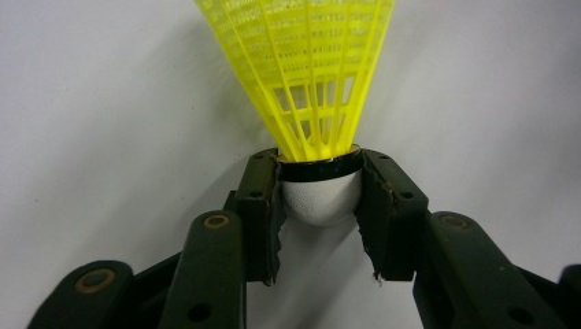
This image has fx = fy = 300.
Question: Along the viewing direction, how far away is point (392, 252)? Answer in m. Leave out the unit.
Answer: 0.070

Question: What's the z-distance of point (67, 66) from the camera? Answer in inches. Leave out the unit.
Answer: 4.4

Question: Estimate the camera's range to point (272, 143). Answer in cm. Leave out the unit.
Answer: 11.2

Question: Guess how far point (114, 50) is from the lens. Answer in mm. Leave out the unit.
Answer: 112

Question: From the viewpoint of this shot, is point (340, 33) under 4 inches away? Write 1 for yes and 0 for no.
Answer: 1

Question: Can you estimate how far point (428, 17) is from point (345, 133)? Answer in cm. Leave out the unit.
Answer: 7.9

